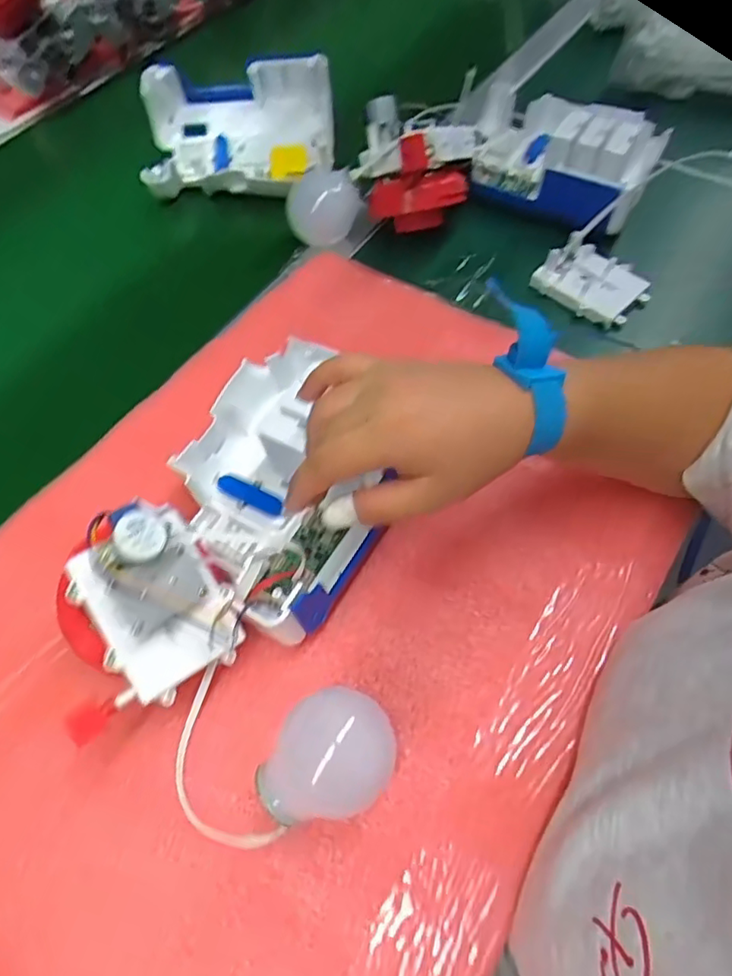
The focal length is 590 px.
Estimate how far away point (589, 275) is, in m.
0.470
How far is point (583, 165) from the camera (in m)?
0.490
